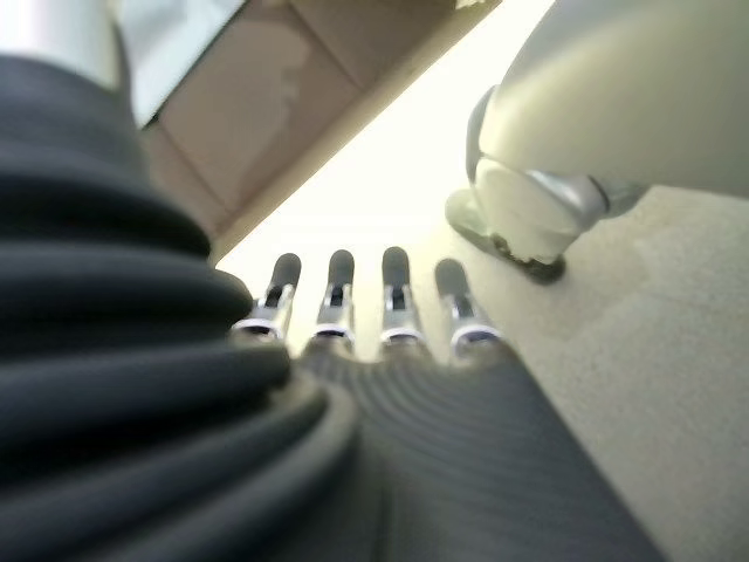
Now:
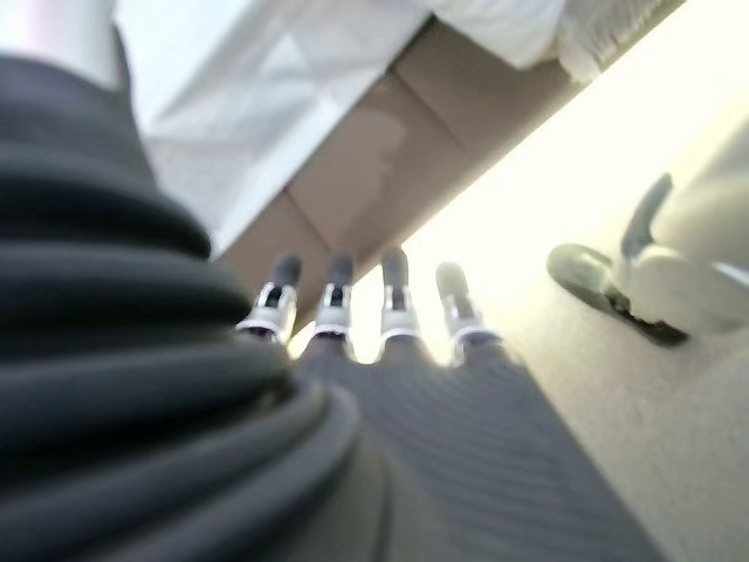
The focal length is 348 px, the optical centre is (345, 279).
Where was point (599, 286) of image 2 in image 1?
[486, 229]
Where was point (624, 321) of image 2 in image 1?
[507, 262]
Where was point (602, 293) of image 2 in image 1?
[488, 236]
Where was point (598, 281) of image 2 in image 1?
[485, 225]
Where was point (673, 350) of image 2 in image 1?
[549, 288]
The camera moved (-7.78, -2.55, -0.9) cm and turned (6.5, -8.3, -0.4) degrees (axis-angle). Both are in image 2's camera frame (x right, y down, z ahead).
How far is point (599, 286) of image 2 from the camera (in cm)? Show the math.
Same point in image 1: (486, 229)
Lens distortion: small
With the camera's turn undone = (486, 229) rotated by (-6.5, 8.3, 0.4) degrees = (547, 268)
Parallax in x = 547 - 599 = -52 px
Pixels from centre = 547 - 345 = 202 px
Depth = (focal length * move right - pixels from centre * move ahead) / parallax = (348 * (-7.78) - 202 * (-0.9)) / (-52) = (-2707.44 - (-181.8)) / (-52) = -2525.64 / (-52) = 48.6 cm
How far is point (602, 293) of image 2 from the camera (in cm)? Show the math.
Same point in image 1: (488, 236)
Lens distortion: small
With the camera's turn undone = (488, 236) rotated by (-6.5, 8.3, 0.4) degrees = (550, 275)
Parallax in x = 550 - 602 = -52 px
Pixels from centre = 550 - 345 = 205 px
Depth = (focal length * move right - pixels from centre * move ahead) / parallax = (348 * (-7.78) - 205 * (-0.9)) / (-52) = (-2707.44 - (-184.5)) / (-52) = -2522.94 / (-52) = 48.5 cm
